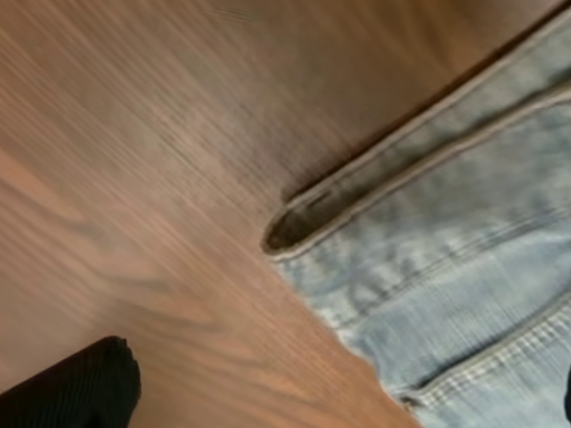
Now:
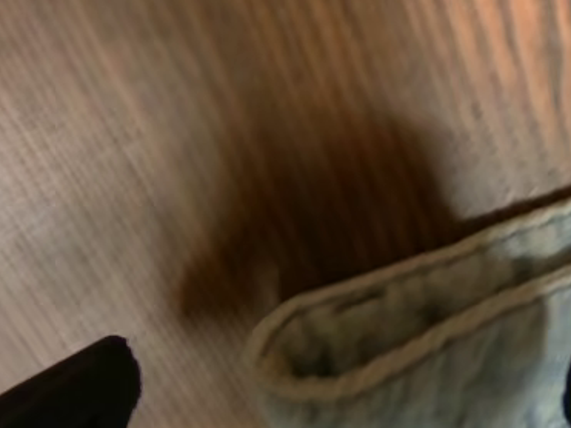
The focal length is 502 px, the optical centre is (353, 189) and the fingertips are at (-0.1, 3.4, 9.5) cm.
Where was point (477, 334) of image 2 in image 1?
[373, 208]
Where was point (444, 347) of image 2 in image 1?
[351, 219]
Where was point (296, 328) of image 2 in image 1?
[291, 220]
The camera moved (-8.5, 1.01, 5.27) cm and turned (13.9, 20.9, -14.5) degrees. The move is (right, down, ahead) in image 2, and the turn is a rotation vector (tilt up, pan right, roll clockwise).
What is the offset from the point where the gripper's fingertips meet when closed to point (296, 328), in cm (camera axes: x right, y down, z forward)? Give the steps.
Same point in image 1: (291, 220)
Lens distortion: small
With the camera's turn undone = (291, 220) rotated by (-13.9, -20.9, 14.5) degrees = (56, 313)
Parallax in x = 56 − 296 = -240 px
Pixels from centre = 56 − 353 = -297 px
Depth = (focal length × move right − pixels from centre × move ahead) / parallax = (502 × (-8.5) − (-297) × 5.27) / (-240) = (-4267 − (-1565.19)) / (-240) = -2701.81 / (-240) = 11.3 cm
Right of the camera = (x − centre x) × depth / focal length = (296 − 353) × 11.3 / 502 = -1.3 cm
Down from the camera = (y − centre y) × depth / focal length = (328 − 189) × 11.3 / 502 = 3.1 cm
From the fingertips = (right, down, depth) − fingertips = (-1.3, 3.1, 11.3) − (-0.1, 3.4, 9.5) = (-1.2, -0.3, 1.8) cm
Would the fingertips close on that exact spot? no
